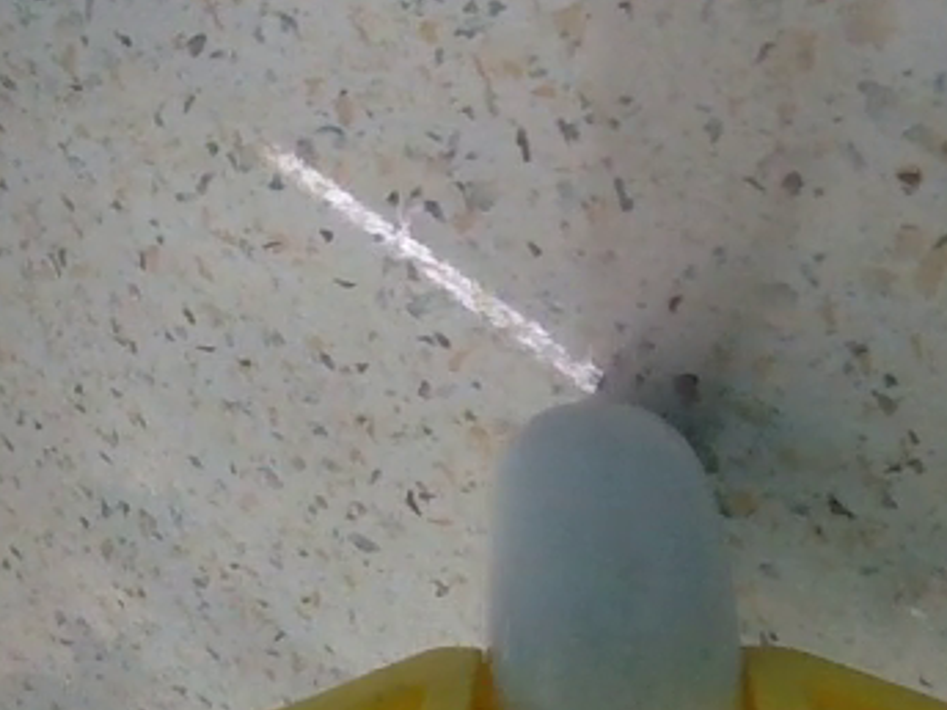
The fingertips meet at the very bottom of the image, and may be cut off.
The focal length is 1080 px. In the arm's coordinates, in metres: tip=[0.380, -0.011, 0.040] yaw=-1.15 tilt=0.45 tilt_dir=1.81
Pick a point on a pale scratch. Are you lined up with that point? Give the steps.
Pale scratch: at (441, 276)
Spot straight below the gripper: (612, 700)
Gap right in the image ≈ -0.035 m
Gap up in the image ≈ 0.024 m
Image right, in the arm's axes = (cos(yaw), sin(yaw)) = (cos(-1.15), sin(-1.15)) = (0.408, -0.913)
Image up, in the arm's axes = (-sin(yaw), cos(yaw)) = (0.913, 0.408)
Move = gap right × image right + gap up × image up = -0.035 × (0.408, -0.913) + 0.024 × (0.913, 0.408) = (0.008, 0.042) m
Target = tip + move = (0.380, -0.011) + (0.008, 0.042) = (0.388, 0.031) m
Distance to move = √(0.008² + 0.042²) = 0.043 m
Lined up (within 0.02 m)? 0.043 ≥ 0.02, so no
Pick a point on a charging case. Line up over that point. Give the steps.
Charging case: at (598, 565)
Spot straight below the gripper: (612, 700)
Gap right in the image ≈ 0.000 m
Gap up in the image ≈ 0.015 m
Image right, in the arm's axes = (cos(yaw), sin(yaw)) = (cos(-1.15), sin(-1.15)) = (0.408, -0.913)
Image up, in the arm's axes = (-sin(yaw), cos(yaw)) = (0.913, 0.408)
Move = gap right × image right + gap up × image up = 0.000 × (0.408, -0.913) + 0.015 × (0.913, 0.408) = (0.014, 0.006) m
Target = tip + move = (0.380, -0.011) + (0.014, 0.006) = (0.394, -0.005) m
Distance to move = √(0.014² + 0.006²) = 0.015 m
Lined up to begin with (within 0.02 m)? 0.015 < 0.02, so yes
